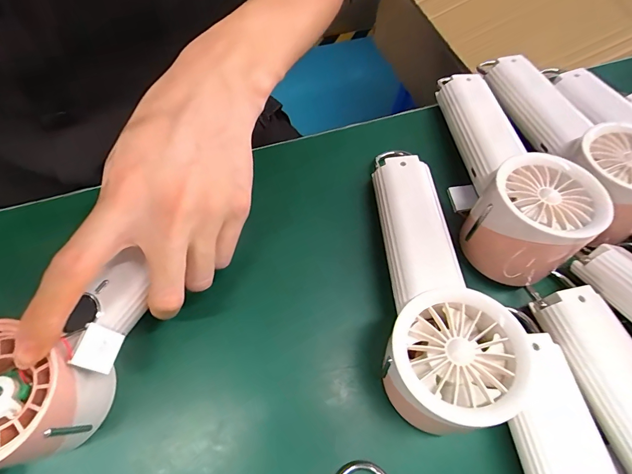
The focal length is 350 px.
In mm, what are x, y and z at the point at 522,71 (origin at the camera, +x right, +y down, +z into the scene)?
(177, -142, 305)

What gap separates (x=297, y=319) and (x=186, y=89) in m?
0.249

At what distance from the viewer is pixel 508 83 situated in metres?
0.299

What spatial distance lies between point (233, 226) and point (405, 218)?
106mm

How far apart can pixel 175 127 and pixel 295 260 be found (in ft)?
0.671

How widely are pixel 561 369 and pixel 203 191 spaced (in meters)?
0.220

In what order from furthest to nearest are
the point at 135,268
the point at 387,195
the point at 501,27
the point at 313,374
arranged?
the point at 501,27, the point at 313,374, the point at 387,195, the point at 135,268

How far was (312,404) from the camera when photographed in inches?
12.70

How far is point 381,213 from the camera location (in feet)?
0.785

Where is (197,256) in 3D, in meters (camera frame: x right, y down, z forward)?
(-0.065, 0.011, 0.193)

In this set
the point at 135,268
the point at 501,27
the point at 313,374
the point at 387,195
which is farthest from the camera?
the point at 501,27

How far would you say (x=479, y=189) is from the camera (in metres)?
0.249

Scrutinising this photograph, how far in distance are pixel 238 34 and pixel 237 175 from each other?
0.279 ft

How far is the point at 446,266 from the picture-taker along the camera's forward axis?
0.200 metres

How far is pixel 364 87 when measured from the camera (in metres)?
1.313

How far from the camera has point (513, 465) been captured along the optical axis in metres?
0.191

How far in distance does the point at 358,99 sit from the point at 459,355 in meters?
1.318

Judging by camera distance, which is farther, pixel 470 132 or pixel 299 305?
pixel 299 305

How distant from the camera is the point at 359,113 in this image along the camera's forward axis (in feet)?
4.431

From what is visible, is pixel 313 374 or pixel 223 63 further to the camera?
pixel 313 374

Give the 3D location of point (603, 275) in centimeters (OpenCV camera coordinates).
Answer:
(18.0, 2.4, 22.4)

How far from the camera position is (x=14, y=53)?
195mm

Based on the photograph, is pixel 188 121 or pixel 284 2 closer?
pixel 188 121
